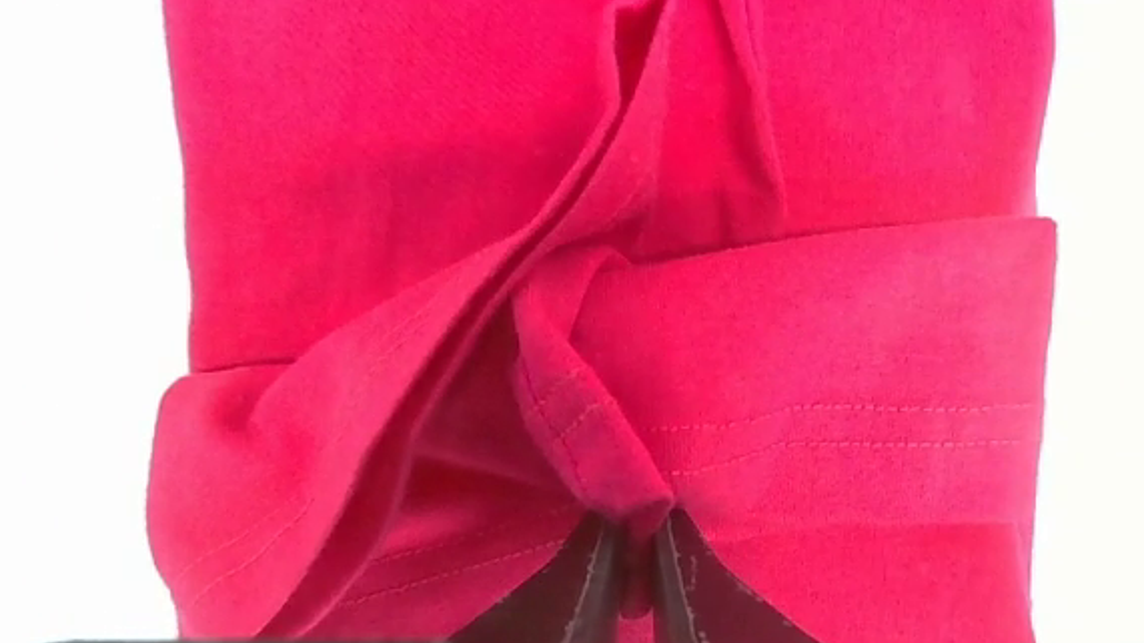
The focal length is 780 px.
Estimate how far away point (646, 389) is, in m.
0.164
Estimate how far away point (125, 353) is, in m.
0.187
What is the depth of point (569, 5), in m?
0.170
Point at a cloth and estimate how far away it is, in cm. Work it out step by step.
Location: (624, 229)
Opposite edges: (193, 282), (1049, 301)
Span in the image = √((1049 - 193)² + (301 - 282)²) = 856 px
True span ≈ 19.5 cm
Distance from the camera = focal length × true span / span in the image = 780 × 19.5 / 856 = 17.8 cm
